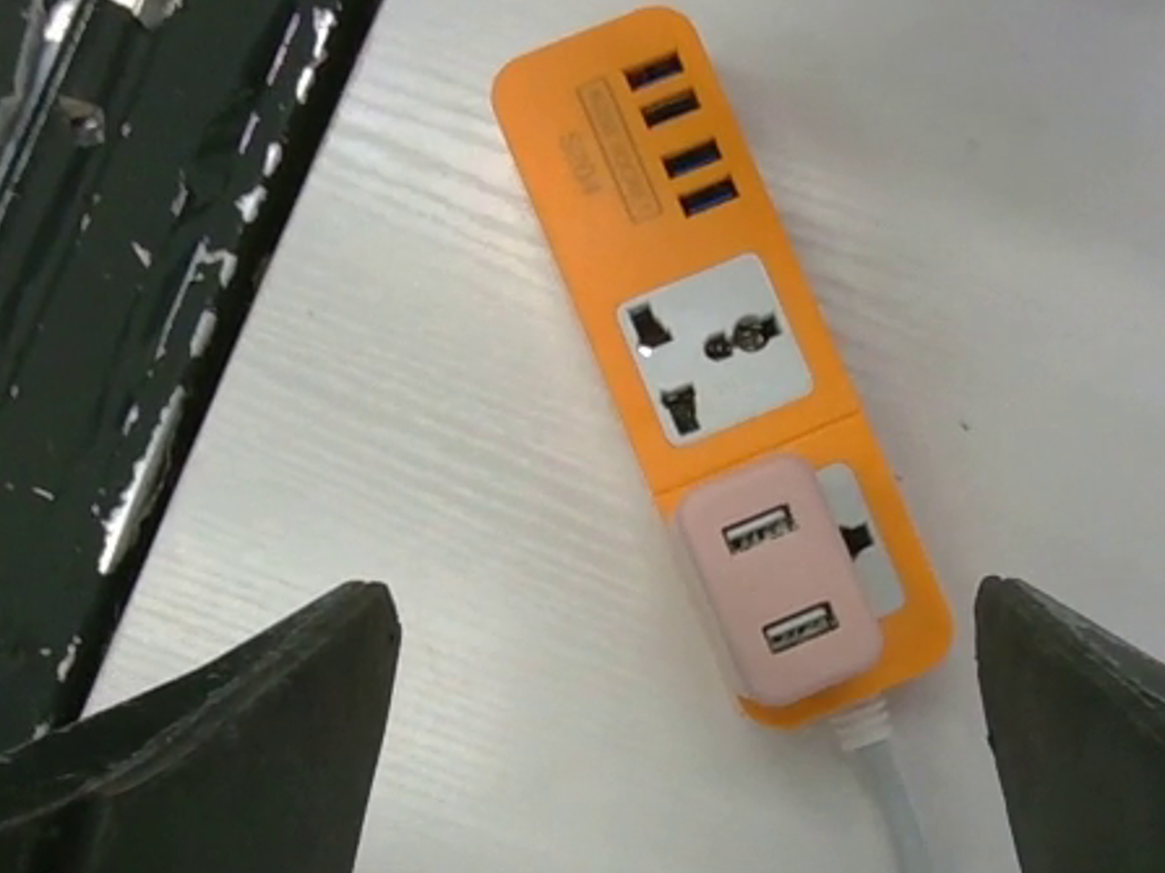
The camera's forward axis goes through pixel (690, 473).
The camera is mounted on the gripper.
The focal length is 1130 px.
Q1. Give the position of the pale pink USB plug in the camera frame (x right, y down, z forward), in inches.
A1. [0.5, 0.4, 7.6]

Q2. Tell me the x, y and z of the free white outlet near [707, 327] as seen from the camera, in inches, with x right, y down, z forward.
A2. [0.1, -1.2, 9.6]

Q3. position of the orange socket strip wrt camera, x right, y down, z forward, units inches?
A3. [-0.5, -2.8, 9.7]

